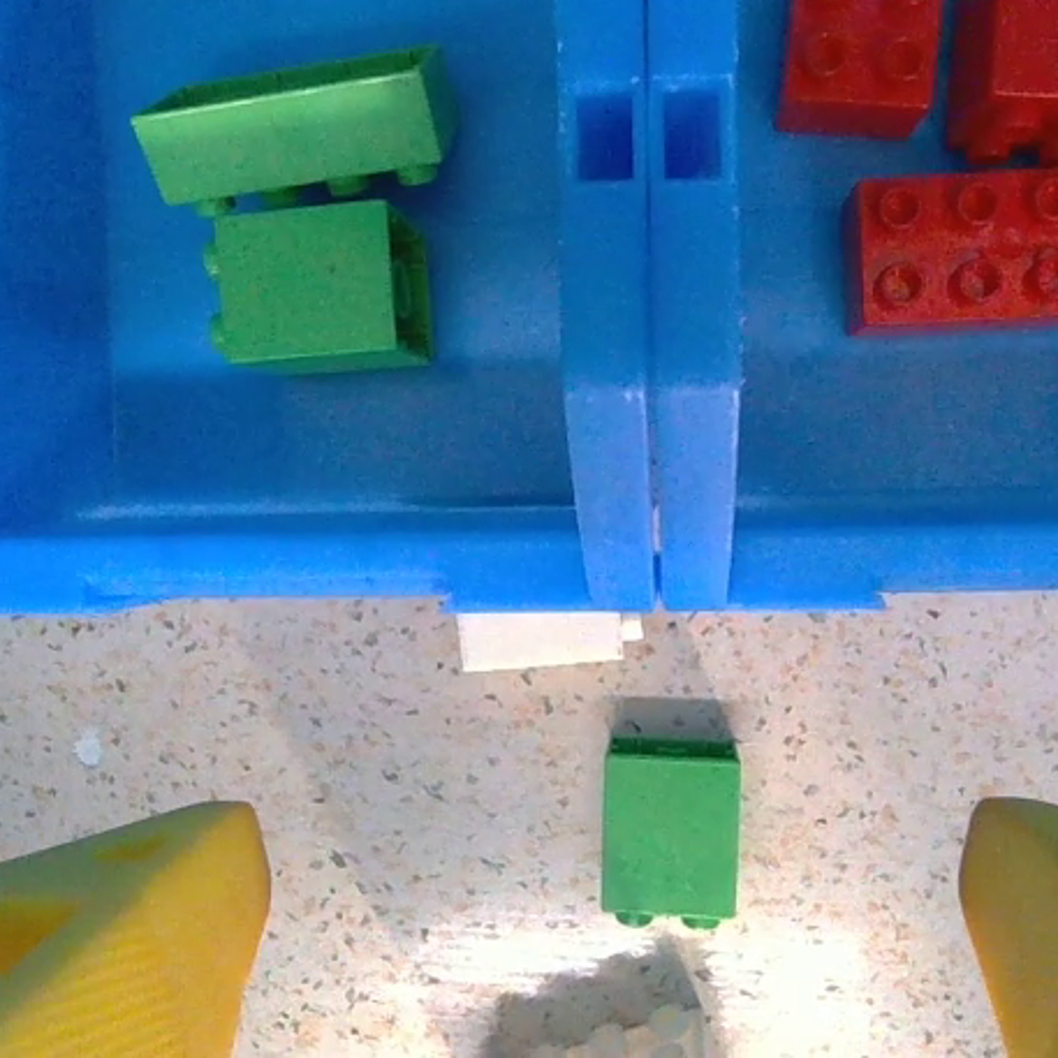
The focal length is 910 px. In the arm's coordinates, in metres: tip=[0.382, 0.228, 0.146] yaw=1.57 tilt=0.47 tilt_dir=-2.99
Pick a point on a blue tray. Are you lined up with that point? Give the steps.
Blue tray: pixel (318, 561)
Spot straight below the gripper: (649, 656)
Error right in the image ≈ -0.061 m
Error up in the image ≈ 0.027 m
Image right, in the arm's axes = (cos(yaw), sin(yaw)) = (cos(1.57), sin(1.57)) = (0.001, 1.000)
Image up, in the arm's axes = (-sin(yaw), cos(yaw)) = (-1.000, 0.001)
Move = error right × image right + error up × image up = -0.061 × (0.001, 1.000) + 0.027 × (-1.000, 0.001) = (-0.027, -0.061) m
Goal = tip + move = (0.382, 0.228) + (-0.027, -0.061) = (0.355, 0.167) m
Distance to move = √((-0.027)² + (-0.061)²) = 0.067 m
Lined up (within 0.02 m)? 0.067 ≥ 0.02, so no
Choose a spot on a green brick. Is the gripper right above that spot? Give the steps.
Green brick: pixel (672, 827)
Spot straight below the gripper: (649, 656)
Error right in the image ≈ 0.006 m
Error up in the image ≈ -0.037 m
Image right, in the arm's axes = (cos(yaw), sin(yaw)) = (cos(1.57), sin(1.57)) = (0.001, 1.000)
Image up, in the arm's axes = (-sin(yaw), cos(yaw)) = (-1.000, 0.001)
Move = error right × image right + error up × image up = 0.006 × (0.001, 1.000) + (-0.037) × (-1.000, 0.001) = (0.037, 0.006) m
Goal = tip + move = (0.382, 0.228) + (0.037, 0.006) = (0.419, 0.234) m
Distance to move = √(0.037² + 0.006²) = 0.037 m
Lined up (within 0.02 m)? 0.037 ≥ 0.02, so no
